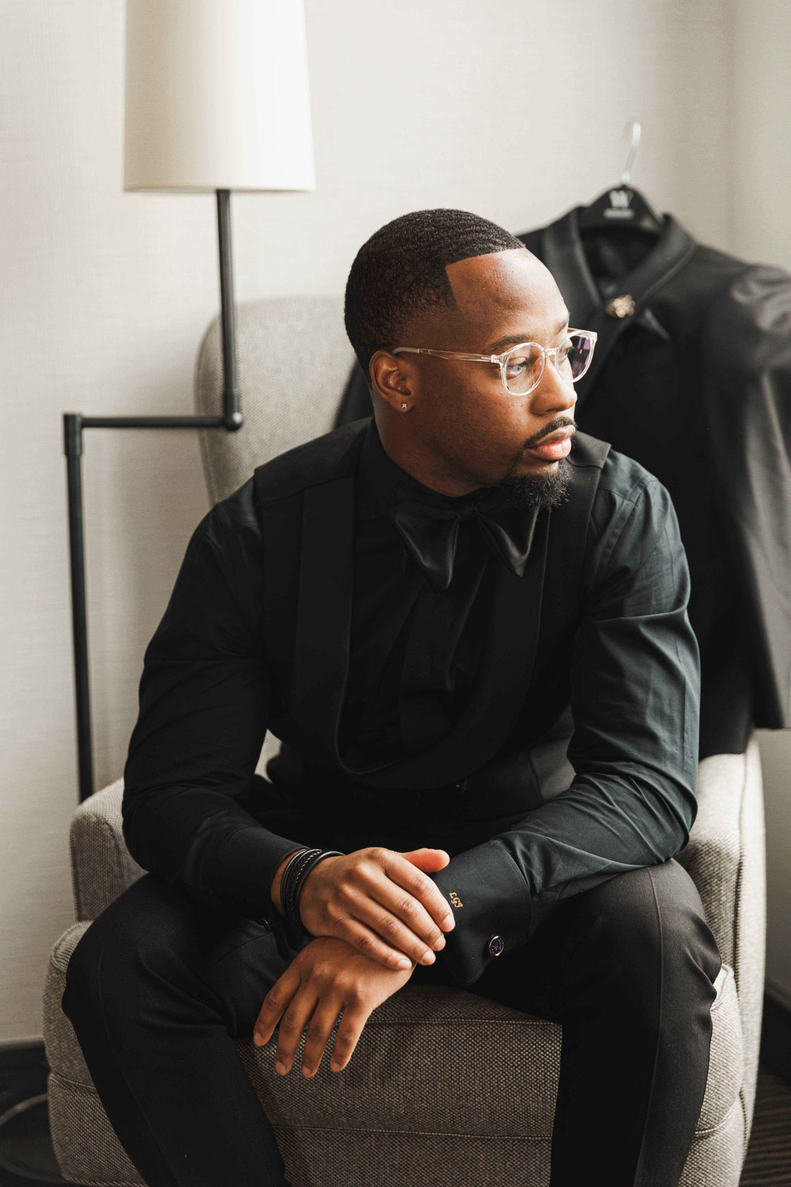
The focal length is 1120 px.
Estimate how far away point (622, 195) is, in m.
1.80
